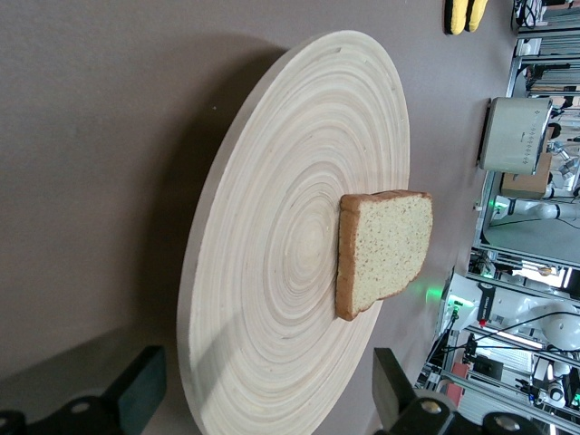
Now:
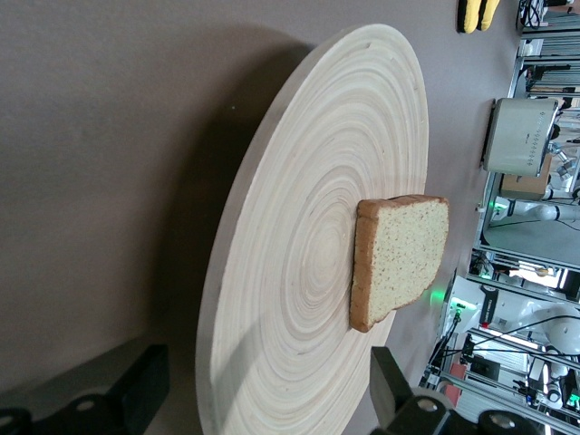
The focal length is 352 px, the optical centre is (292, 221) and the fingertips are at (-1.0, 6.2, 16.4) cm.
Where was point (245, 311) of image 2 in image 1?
[225, 292]
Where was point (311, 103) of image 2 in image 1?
[283, 103]
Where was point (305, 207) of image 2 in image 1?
[286, 199]
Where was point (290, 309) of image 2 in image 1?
[273, 295]
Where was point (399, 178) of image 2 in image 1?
[382, 173]
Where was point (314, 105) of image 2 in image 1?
[287, 105]
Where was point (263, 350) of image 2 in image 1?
[246, 331]
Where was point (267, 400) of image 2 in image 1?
[251, 377]
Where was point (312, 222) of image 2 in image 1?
[293, 214]
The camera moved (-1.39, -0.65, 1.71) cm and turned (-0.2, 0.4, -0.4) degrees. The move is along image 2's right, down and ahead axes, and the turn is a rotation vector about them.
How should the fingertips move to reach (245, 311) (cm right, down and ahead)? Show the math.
Same point in image 1: (225, 292)
Lens distortion: small
Without the rotation = (225, 292) rotated by (0.2, -0.4, 0.4) degrees = (222, 290)
Shift in x = 222 - 245 = -23 px
Pixels from centre = 222 - 292 = -70 px
Depth = (focal length * move right - pixels from centre * move ahead) / shift = (352 * (-1.39) - (-70) * 1.71) / (-23) = (-489.28 - (-119.7)) / (-23) = -369.58 / (-23) = 16.1 cm
Right of the camera = (x - centre x) * depth / focal length = (245 - 292) * 16.1 / 352 = -2.1 cm
Down from the camera = (y - centre y) * depth / focal length = (311 - 221) * 16.1 / 352 = 4.1 cm
Offset = (right, down, depth) - fingertips = (-2.1, 4.1, 16.1) - (-1.0, 6.2, 16.4) = (-1.1, -2.1, -0.3) cm
If I closed now, would that point be between the fingertips? no
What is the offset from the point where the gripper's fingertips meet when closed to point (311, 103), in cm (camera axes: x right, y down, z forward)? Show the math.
Same point in image 1: (283, 103)
Lens distortion: small
Without the rotation = (283, 103) rotated by (0.2, -0.4, 0.4) degrees = (281, 102)
Shift in x = 281 - 311 = -30 px
Pixels from centre = 281 - 292 = -11 px
Depth = (focal length * move right - pixels from centre * move ahead) / shift = (352 * (-1.39) - (-11) * 1.71) / (-30) = (-489.28 - (-18.81)) / (-30) = -470.47 / (-30) = 15.7 cm
Right of the camera = (x - centre x) * depth / focal length = (311 - 292) * 15.7 / 352 = 0.8 cm
Down from the camera = (y - centre y) * depth / focal length = (103 - 221) * 15.7 / 352 = -5.3 cm
Offset = (right, down, depth) - fingertips = (0.8, -5.3, 15.7) - (-1.0, 6.2, 16.4) = (1.8, -11.5, -0.7) cm
If I closed now, would that point be between the fingertips? no
